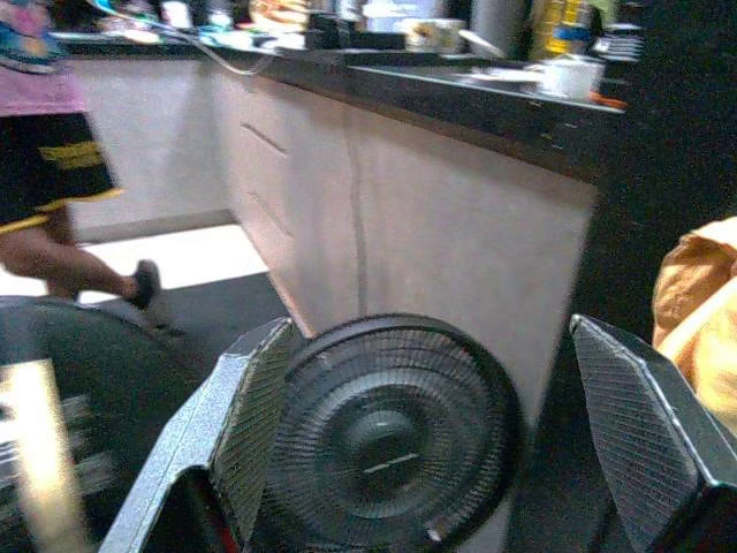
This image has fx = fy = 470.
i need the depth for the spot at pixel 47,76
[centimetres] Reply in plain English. Along the camera's viewing axis, the spot at pixel 47,76 is 89.8 centimeters out.
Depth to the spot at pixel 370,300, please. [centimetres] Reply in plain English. Relative to the camera, the spot at pixel 370,300 sits at a depth of 89.2 centimeters.
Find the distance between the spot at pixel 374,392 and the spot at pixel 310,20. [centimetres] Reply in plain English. Taking depth into account, the spot at pixel 374,392 and the spot at pixel 310,20 are 71.8 centimeters apart.
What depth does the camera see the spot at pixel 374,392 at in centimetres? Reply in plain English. The estimated depth of the spot at pixel 374,392 from the camera is 50.8 centimeters.
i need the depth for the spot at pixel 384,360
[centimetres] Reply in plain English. The spot at pixel 384,360 sits 50.8 centimeters from the camera.
